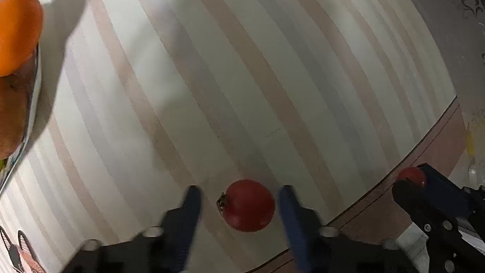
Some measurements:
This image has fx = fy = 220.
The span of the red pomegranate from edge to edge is 33 mm.
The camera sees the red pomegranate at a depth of 118 mm.
